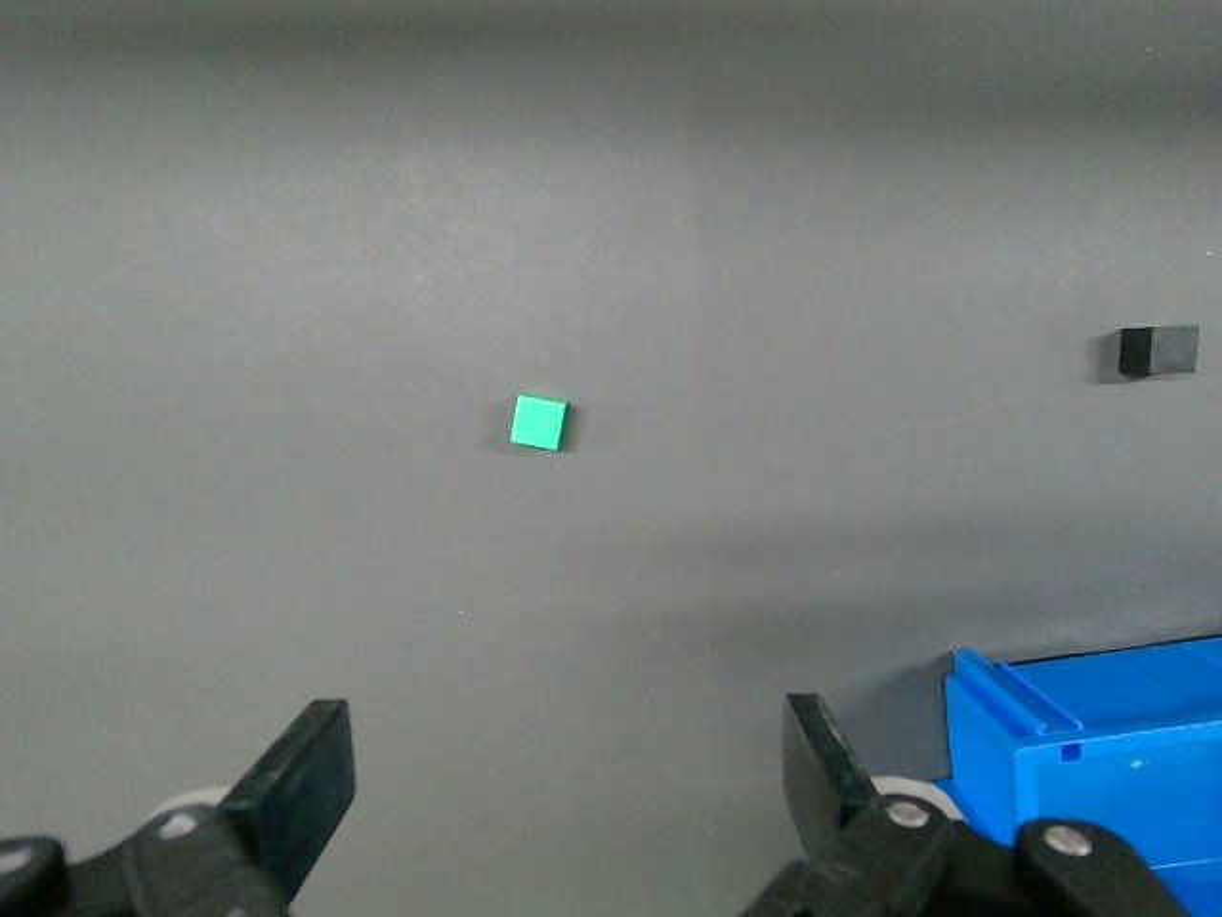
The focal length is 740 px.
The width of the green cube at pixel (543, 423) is 4.1 centimeters.
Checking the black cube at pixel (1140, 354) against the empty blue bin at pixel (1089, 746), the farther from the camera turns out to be the black cube.
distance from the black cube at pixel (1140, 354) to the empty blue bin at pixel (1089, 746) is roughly 30.0 centimeters
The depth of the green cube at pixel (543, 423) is 57.1 centimeters.
